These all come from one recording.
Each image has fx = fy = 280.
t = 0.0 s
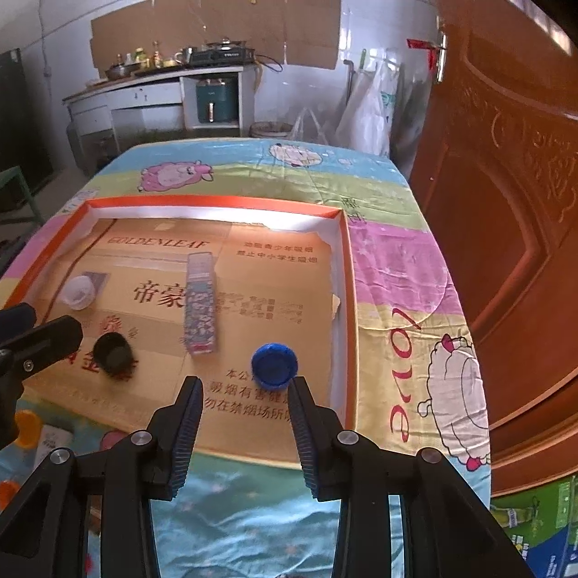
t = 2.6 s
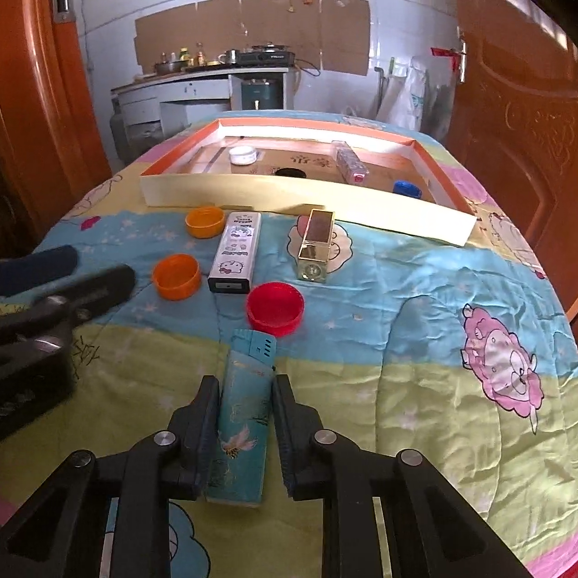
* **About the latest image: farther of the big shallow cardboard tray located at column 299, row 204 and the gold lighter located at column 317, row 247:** The big shallow cardboard tray.
